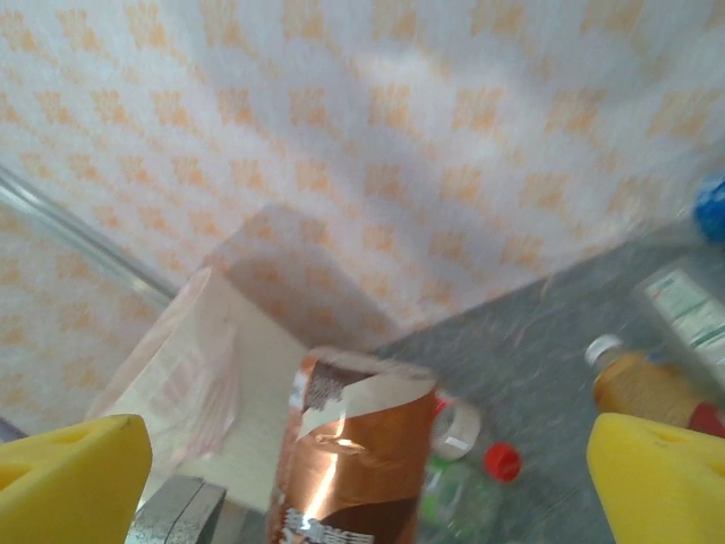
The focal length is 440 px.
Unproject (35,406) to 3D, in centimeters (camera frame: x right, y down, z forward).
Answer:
(-48.6, 20.2, 64.3)

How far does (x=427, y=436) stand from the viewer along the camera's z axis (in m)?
0.164

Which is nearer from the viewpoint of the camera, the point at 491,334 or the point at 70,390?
the point at 491,334

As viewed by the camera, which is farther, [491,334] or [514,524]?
[491,334]

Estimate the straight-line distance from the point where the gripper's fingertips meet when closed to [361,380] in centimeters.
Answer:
6.6

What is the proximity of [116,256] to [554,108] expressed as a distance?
0.738 meters

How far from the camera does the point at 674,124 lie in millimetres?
416

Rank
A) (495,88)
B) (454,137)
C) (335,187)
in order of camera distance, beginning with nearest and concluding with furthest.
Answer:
(495,88) < (454,137) < (335,187)

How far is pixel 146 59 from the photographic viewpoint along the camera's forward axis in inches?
20.40

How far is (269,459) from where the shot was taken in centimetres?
55.0

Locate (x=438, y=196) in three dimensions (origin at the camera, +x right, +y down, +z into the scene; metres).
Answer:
(0.088, -0.088, 0.542)

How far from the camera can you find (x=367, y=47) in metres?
0.443

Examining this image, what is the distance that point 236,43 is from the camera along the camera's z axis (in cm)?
47.6

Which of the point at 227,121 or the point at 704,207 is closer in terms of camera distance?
the point at 704,207

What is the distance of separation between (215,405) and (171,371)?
6.2 cm

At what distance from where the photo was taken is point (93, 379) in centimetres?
70.7

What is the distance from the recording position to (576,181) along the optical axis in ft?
1.581

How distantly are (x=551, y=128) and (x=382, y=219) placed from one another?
0.232m

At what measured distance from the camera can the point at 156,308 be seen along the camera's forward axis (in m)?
0.821

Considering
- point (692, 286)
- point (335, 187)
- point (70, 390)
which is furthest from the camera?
point (70, 390)

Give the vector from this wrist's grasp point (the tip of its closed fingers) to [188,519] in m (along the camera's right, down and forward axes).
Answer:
(-0.064, 0.055, 0.063)

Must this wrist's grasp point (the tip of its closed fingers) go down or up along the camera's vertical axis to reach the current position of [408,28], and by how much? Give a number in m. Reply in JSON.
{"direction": "up", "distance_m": 0.264}

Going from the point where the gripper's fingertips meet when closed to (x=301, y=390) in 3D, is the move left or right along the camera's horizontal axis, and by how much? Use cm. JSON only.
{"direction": "left", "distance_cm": 2.5}

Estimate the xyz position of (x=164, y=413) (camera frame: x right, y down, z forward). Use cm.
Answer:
(-21.8, 15.6, 47.5)

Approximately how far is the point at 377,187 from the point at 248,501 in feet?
1.446

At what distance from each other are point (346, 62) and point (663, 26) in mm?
286

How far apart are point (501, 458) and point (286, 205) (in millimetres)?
415
